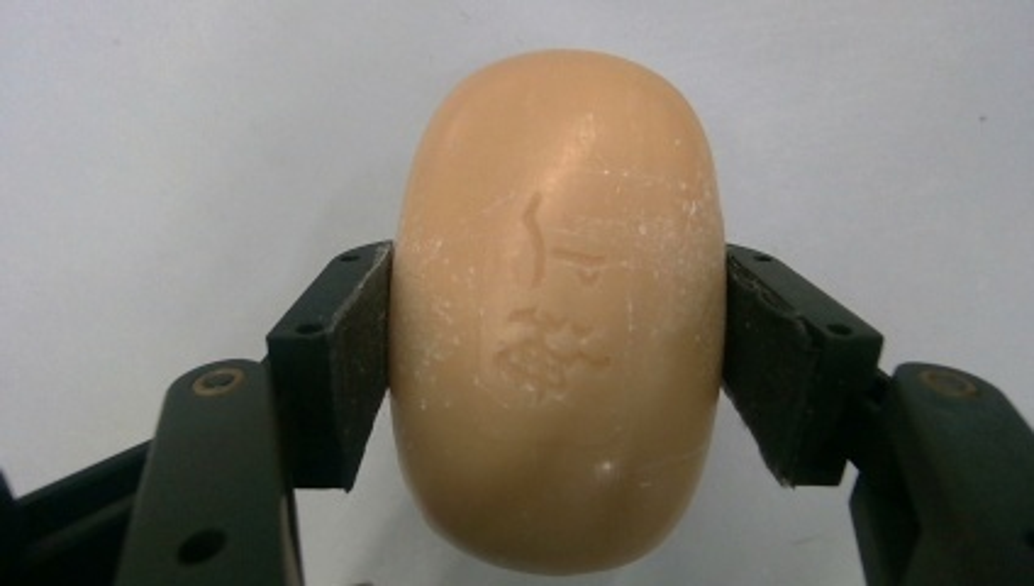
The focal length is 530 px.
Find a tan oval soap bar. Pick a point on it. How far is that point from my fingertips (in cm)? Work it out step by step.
Where the fingertips would meet: at (540, 270), depth ≈ 10.8 cm
Tan oval soap bar: at (557, 277), depth ≈ 7.9 cm
Ahead = object depth - fingertip depth = 7.9 - 10.8 = -2.9 cm
Right of the fingertips ≈ 0.1 cm
Down from the fingertips ≈ 0.2 cm
Total distance = √(ahead² + right² + down²) = √((-2.9)² + 0.1² + 0.2²) = 2.9 cm
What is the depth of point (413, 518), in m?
0.14
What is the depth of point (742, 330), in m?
0.09
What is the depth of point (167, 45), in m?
0.16
